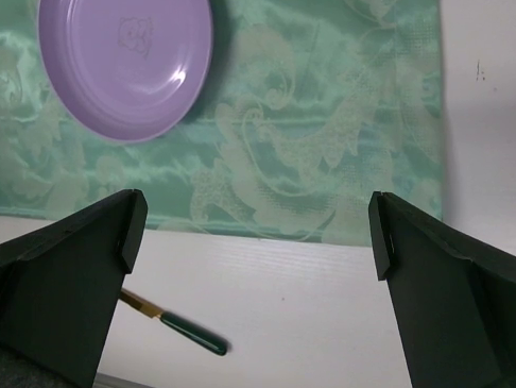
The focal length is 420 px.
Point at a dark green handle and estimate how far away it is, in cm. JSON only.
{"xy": [209, 340], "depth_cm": 42.6}
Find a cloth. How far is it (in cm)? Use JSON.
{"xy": [315, 115], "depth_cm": 34.1}
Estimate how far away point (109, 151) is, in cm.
43.4
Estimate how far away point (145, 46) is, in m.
0.391
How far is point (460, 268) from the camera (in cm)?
8.3
